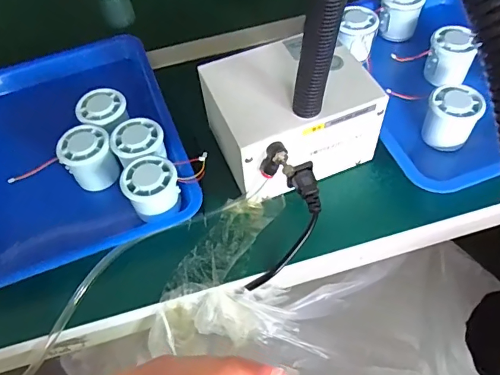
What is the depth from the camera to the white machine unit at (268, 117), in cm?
48.6
